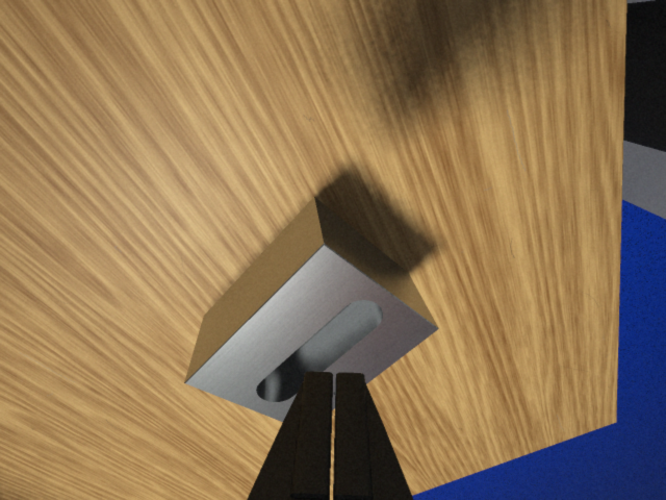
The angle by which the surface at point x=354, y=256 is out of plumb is 0°.
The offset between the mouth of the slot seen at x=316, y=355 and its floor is 3.1 centimetres.
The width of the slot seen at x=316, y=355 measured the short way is 2.4 centimetres.
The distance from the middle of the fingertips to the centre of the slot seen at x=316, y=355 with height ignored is 6.5 centimetres.
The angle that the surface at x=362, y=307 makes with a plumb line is 0°.
